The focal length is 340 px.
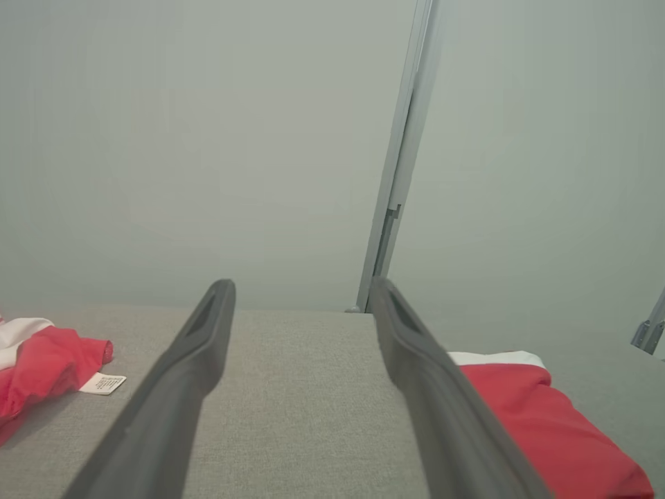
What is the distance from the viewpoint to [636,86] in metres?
0.845

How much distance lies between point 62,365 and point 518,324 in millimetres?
632

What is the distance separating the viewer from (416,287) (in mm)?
884

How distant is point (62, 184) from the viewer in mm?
586

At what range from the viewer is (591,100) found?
827 millimetres

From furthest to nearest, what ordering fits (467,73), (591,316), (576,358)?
(591,316)
(467,73)
(576,358)

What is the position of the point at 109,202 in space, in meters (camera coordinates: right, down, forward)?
(-0.422, -0.090, 0.618)

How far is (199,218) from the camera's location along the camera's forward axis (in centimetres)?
67.5

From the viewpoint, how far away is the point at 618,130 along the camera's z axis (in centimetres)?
87.1

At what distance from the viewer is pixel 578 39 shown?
30.42 inches

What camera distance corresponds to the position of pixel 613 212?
951 mm

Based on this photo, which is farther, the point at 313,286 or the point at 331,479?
the point at 313,286

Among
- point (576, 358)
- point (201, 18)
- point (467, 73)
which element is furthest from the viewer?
point (467, 73)

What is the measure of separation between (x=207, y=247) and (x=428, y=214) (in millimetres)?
506

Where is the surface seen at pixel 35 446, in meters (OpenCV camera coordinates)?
(-0.215, 0.143, 0.219)

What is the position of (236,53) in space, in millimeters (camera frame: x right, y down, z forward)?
(-171, -349, 607)

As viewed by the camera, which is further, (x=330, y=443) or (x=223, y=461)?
(x=330, y=443)

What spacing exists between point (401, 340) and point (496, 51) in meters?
0.852

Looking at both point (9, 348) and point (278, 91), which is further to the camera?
point (278, 91)

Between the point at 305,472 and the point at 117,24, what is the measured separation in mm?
700

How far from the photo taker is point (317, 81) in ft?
2.166

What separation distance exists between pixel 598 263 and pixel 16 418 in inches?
49.59

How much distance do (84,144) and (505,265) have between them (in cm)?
98.6
